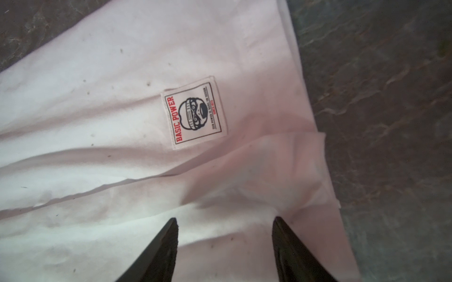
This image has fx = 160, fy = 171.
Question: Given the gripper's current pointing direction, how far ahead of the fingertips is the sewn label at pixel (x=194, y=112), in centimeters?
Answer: 4.6 centimeters

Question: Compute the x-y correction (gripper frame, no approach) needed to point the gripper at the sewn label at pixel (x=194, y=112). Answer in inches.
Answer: left by 0.7 inches, up by 2.0 inches

